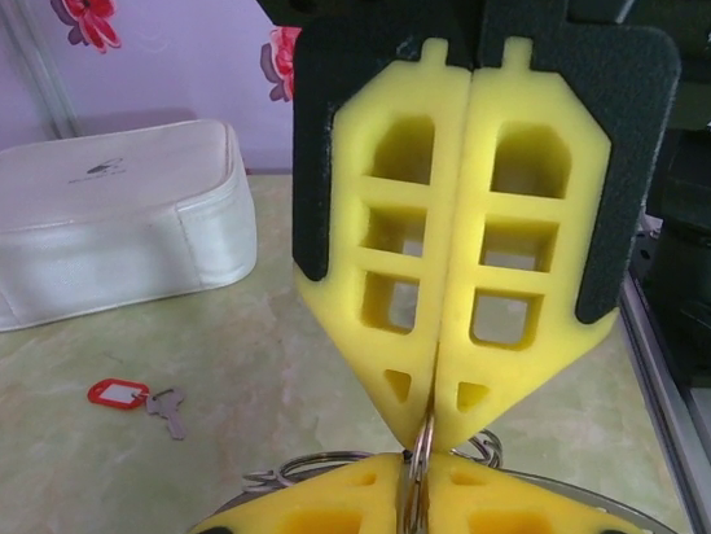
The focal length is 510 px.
Suppose the red tag at (114, 393) was the goal and the gripper had been traveling to the right as the camera sees it. Has it overshot or stopped short?
Overshot.

If I flick the red tag at (114, 393) sideways toward whichever left-or-right border of the image is farthest, does it go left or right?
Right.

